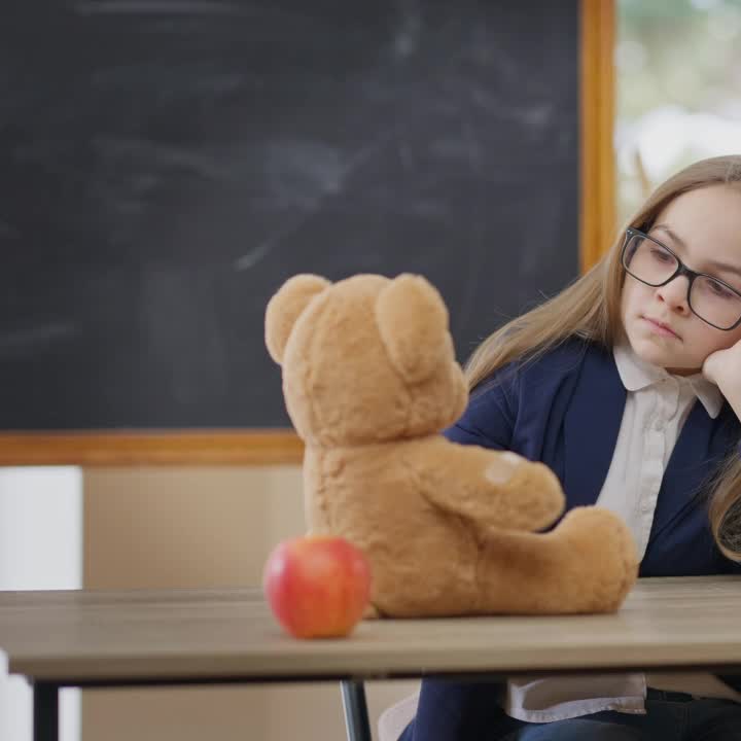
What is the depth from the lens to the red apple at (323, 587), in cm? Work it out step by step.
Edges: (264, 587), (370, 587)
Actual size across the view ≈ 7.9 cm
Apparent size = 370 - 264 = 106 px
Focal length ≈ 2750 px
Depth = focal length * actual size / apparent size = 2750 * 7.9 / 106 = 205.0 cm
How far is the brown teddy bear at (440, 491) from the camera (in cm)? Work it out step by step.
Edges: (294, 275), (567, 613)
Actual size across the view ≈ 33.3 cm
Apparent size = sqrt((567 - 294)^2 + (613 - 275)^2) = 434 px
Depth = focal length * actual size / apparent size = 2750 * 33.3 / 434 = 211.0 cm
